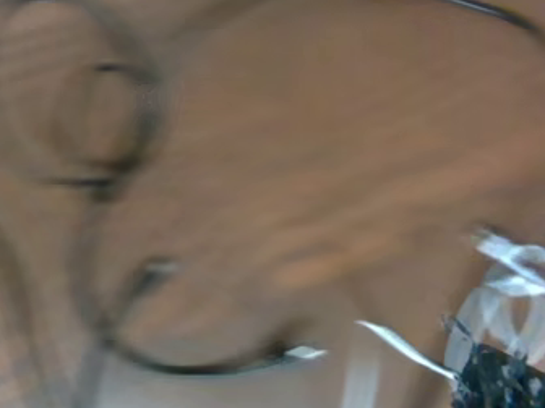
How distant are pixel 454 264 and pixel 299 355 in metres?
0.117

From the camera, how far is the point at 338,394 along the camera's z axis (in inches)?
13.83

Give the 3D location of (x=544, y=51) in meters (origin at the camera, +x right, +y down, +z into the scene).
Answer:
(0.177, -0.101, 0.385)

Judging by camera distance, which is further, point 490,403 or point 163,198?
point 163,198

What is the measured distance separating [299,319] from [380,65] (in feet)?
0.588

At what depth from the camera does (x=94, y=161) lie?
34.7 centimetres

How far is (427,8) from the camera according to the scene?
14.97 inches

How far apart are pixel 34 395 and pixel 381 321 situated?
236 millimetres

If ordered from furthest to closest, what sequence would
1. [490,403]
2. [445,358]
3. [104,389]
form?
[445,358] → [104,389] → [490,403]

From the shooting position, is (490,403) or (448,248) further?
(448,248)

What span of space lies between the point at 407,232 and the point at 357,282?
0.047 metres

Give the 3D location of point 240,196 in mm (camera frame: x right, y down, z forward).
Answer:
(-22, -5, 356)

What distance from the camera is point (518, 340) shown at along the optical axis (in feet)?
1.202

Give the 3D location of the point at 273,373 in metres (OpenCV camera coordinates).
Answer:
(-0.001, 0.111, 0.348)

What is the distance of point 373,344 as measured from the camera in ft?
1.170

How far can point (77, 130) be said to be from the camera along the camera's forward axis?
0.348 metres

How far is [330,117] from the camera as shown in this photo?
367 mm

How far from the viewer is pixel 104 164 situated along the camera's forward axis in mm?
348

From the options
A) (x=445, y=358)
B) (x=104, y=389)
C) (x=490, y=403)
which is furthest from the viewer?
(x=445, y=358)

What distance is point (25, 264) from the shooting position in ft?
1.103

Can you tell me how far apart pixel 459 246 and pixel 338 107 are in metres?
0.121

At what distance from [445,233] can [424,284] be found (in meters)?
0.036

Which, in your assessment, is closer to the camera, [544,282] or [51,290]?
[51,290]
